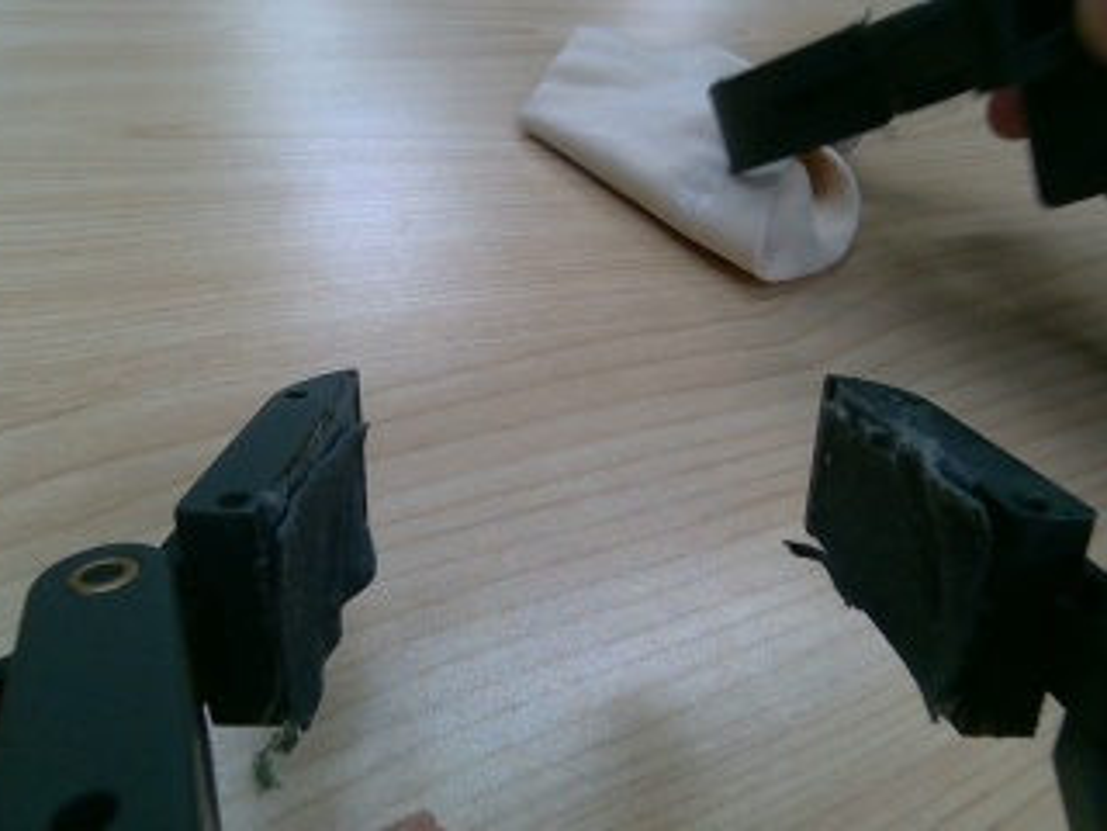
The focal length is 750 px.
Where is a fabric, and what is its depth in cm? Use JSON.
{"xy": [620, 112], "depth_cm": 21.3}
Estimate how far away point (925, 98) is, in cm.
16.9
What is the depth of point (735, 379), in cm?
17.2
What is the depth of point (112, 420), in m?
0.135
